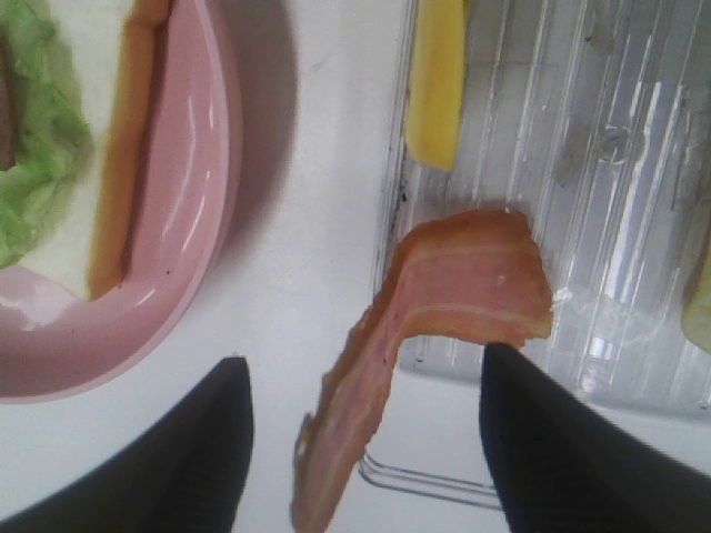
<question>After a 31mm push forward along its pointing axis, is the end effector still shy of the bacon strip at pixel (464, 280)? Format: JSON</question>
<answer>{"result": true}</answer>
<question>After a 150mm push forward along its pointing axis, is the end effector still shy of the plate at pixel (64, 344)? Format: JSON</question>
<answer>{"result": false}</answer>
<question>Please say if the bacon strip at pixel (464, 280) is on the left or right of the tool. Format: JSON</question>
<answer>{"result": "right"}</answer>
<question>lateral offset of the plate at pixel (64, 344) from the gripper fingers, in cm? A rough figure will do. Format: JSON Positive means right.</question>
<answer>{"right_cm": -11}</answer>
